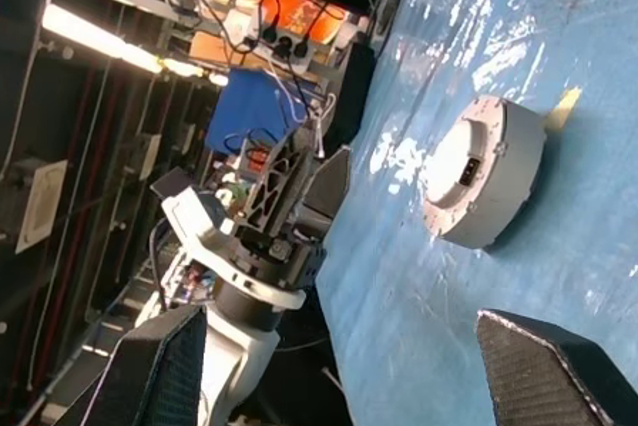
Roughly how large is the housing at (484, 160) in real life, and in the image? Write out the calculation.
Physical size ≈ 8.6 cm
Opposite edges: (452, 241), (509, 100)
Apparent size = √((509 − 452)² + (241 − 100)²) = 152 px
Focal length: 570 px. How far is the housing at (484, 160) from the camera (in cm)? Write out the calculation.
Distance from the camera = focal length × physical size / apparent size = 570 × 8.6 / 152 = 32.2 cm
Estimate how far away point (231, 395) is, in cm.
35.7
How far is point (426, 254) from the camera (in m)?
0.449
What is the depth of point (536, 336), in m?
0.083
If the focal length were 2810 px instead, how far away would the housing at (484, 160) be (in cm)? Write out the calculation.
Distance from the camera = focal length × physical size / apparent size = 2810 × 8.6 / 152 = 159.0 cm
